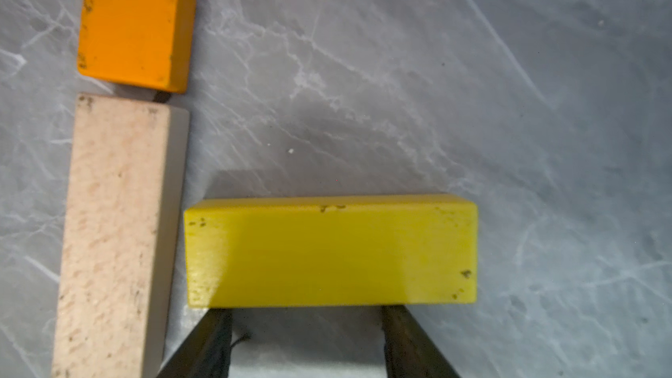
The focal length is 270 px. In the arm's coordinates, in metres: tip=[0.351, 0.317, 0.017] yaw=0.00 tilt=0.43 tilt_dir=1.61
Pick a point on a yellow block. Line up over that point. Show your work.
Yellow block: pixel (331, 251)
Spot straight below the gripper: (311, 302)
Offset right in the image ≈ 0.006 m
Offset up in the image ≈ 0.025 m
Image right, in the arm's axes = (cos(yaw), sin(yaw)) = (cos(0.00), sin(0.00)) = (1.000, 0.000)
Image up, in the arm's axes = (-sin(yaw), cos(yaw)) = (0.000, 1.000)
Move = offset right · image right + offset up · image up = 0.006 · (1.000, 0.000) + 0.025 · (0.000, 1.000) = (0.006, 0.025) m
Goal = tip + move = (0.351, 0.317) + (0.006, 0.025) = (0.357, 0.342) m
Length of the move = √(0.006² + 0.025²) = 0.026 m
Lined up already (within 0.02 m)? 0.026 ≥ 0.02, so no
